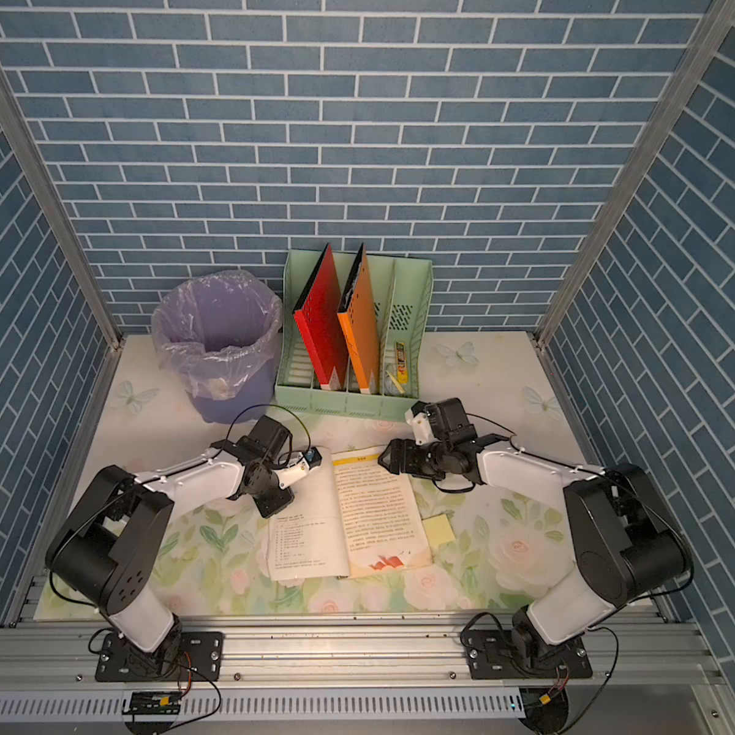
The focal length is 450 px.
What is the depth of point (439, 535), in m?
0.88
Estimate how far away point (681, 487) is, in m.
0.81
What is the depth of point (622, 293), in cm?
97.3
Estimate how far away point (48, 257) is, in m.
0.98
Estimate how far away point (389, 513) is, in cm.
89.9
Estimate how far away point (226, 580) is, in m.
0.83
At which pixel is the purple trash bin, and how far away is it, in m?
(217, 335), 1.040 m
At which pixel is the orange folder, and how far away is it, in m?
(356, 310), 0.879 m
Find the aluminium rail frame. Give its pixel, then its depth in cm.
(650, 685), 77.3 cm
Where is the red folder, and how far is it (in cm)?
(320, 316), 87.3 cm
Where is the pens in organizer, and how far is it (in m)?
(402, 376), 1.128 m
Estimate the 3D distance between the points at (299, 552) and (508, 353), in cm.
77.3
